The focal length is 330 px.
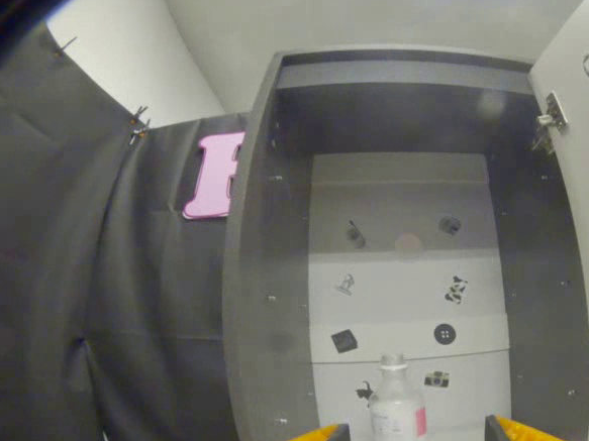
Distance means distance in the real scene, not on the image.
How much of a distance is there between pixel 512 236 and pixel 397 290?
241 mm

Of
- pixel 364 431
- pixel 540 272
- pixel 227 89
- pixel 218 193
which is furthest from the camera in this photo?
pixel 227 89

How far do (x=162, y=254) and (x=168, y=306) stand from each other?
0.19 meters

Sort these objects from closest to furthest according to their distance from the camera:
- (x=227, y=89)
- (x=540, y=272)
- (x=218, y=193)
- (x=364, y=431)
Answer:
(x=540, y=272), (x=364, y=431), (x=218, y=193), (x=227, y=89)

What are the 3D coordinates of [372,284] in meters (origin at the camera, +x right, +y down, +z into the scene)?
(0.142, 0.134, 0.577)

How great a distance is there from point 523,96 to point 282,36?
2375 mm

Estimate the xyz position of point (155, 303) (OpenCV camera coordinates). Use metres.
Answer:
(-0.430, 0.243, 0.864)

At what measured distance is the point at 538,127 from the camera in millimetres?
337

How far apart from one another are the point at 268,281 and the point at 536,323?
395 mm

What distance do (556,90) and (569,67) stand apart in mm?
46

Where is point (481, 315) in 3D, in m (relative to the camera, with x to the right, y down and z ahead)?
(0.331, 0.196, 0.488)

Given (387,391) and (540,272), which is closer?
(387,391)

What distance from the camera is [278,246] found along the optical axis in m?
0.44

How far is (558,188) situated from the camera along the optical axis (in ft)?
1.01

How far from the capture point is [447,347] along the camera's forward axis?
1.584ft

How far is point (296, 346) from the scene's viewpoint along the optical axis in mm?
466

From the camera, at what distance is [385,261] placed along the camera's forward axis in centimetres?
58.9

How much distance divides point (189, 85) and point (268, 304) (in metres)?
2.65

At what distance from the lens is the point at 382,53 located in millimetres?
415

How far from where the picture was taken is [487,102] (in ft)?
1.33

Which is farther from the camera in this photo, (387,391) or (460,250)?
(460,250)

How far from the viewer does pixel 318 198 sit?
2.237 feet

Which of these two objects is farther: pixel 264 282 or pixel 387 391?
pixel 264 282
